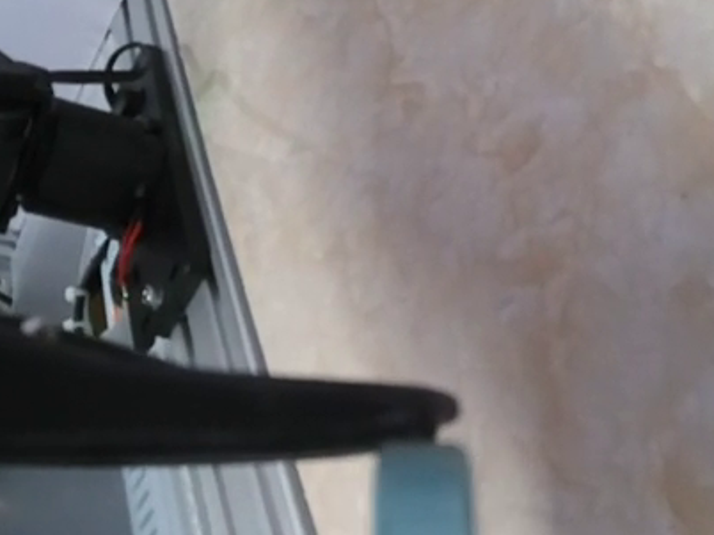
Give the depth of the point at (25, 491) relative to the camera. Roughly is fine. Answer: 60 cm
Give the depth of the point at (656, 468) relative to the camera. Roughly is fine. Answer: 19 cm
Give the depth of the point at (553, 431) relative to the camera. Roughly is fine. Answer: 22 cm
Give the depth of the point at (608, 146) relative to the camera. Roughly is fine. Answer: 23 cm
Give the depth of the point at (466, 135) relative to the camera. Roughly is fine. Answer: 28 cm
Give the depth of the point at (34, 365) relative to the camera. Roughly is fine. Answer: 9 cm
